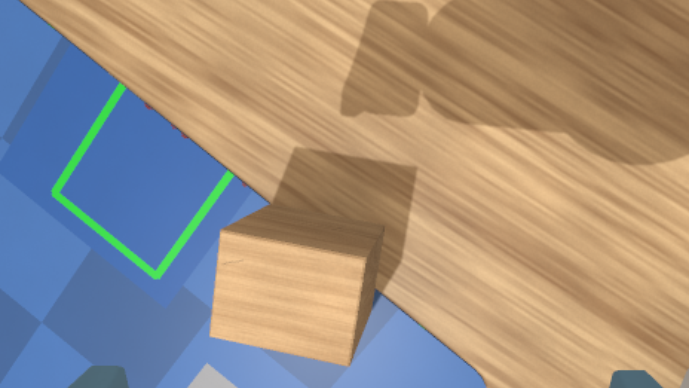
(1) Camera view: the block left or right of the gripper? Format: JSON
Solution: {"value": "left"}
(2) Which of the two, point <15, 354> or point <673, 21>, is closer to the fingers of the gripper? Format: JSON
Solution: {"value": "point <673, 21>"}
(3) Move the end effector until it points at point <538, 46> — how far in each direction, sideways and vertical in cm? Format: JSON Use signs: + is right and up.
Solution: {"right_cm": 5.6, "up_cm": 4.6}
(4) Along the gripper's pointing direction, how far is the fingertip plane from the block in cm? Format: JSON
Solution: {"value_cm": 5.4}
